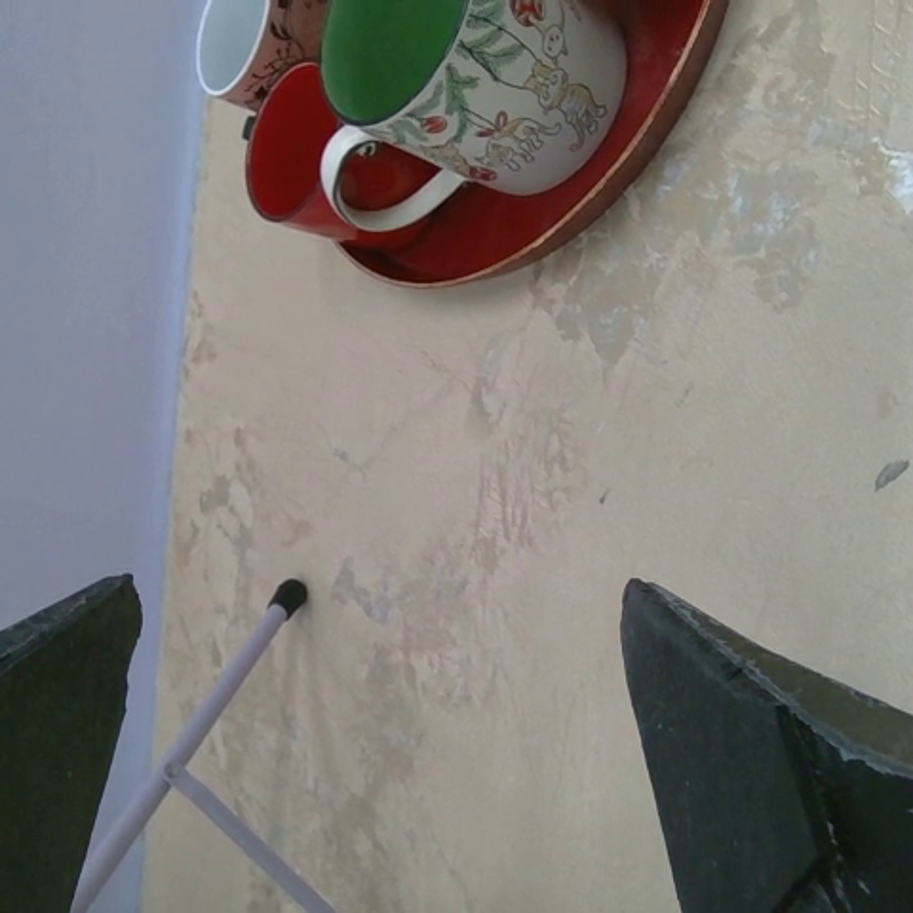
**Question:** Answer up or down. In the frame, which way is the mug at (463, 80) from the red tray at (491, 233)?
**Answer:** up

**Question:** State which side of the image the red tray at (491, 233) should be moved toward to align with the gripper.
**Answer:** left

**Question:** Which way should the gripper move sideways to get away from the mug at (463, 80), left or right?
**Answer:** left

